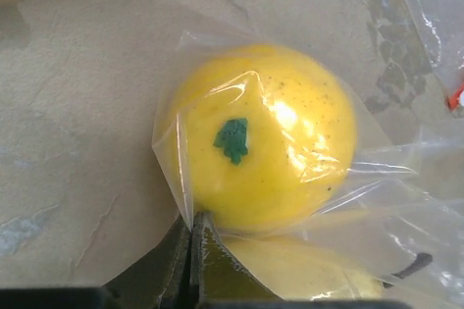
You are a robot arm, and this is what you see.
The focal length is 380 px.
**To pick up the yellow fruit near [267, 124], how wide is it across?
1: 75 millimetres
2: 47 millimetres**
1

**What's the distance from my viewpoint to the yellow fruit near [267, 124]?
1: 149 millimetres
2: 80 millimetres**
1

